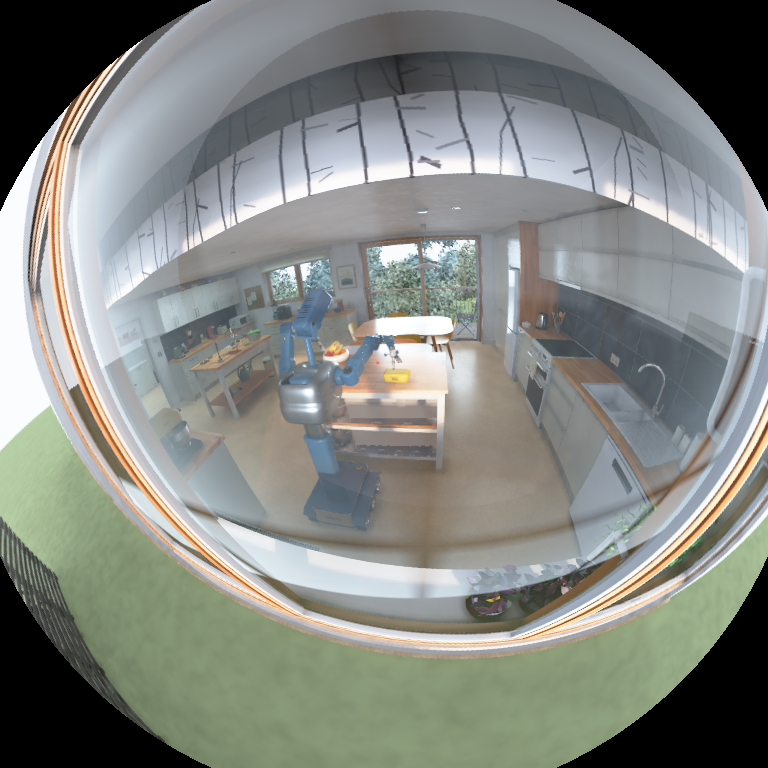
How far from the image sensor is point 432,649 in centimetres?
53.8

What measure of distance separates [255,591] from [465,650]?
79.4 cm

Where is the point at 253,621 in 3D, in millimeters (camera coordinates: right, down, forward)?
(-955, 1738, 1090)

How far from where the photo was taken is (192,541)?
30.6 centimetres

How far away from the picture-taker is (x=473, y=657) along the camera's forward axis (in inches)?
31.09

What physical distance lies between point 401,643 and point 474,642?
0.223 m

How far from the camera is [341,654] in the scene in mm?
941

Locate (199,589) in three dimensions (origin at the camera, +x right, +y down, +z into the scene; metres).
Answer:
(-1.562, 1.739, 1.224)

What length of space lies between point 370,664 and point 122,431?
1.840 meters

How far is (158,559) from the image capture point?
53.44 inches

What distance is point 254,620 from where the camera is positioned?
3.608 ft

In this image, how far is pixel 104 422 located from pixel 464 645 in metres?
1.000

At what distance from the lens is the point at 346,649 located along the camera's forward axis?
3.206ft

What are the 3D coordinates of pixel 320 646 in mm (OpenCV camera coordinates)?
(-418, 1730, 987)

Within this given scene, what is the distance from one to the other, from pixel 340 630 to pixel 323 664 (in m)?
1.078

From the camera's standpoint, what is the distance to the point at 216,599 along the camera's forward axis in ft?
3.891

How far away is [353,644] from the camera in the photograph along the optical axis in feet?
3.152
